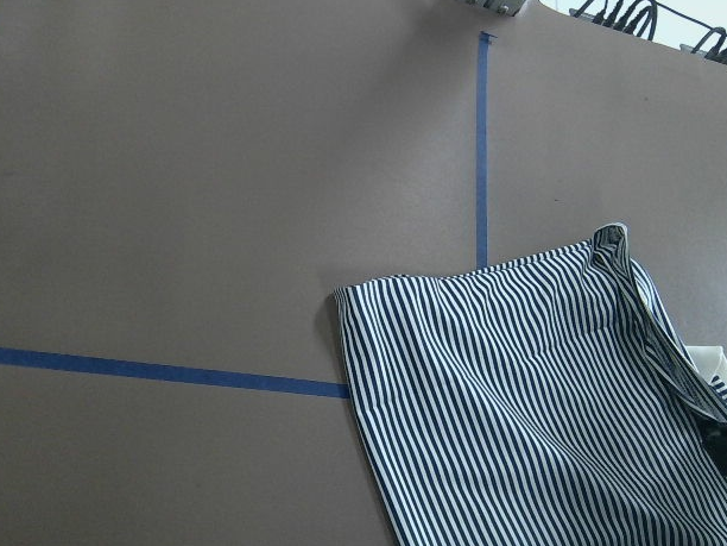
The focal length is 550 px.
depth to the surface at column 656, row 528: 41cm
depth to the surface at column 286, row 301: 40cm
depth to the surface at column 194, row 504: 34cm
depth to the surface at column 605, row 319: 46cm
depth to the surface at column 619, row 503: 41cm
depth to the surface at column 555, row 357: 44cm
